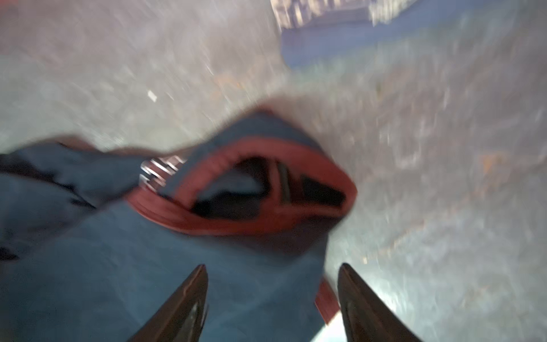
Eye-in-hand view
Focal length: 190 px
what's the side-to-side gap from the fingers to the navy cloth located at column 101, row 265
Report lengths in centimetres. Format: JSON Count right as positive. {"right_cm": -17}
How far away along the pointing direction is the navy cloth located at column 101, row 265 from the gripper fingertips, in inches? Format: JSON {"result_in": 3}
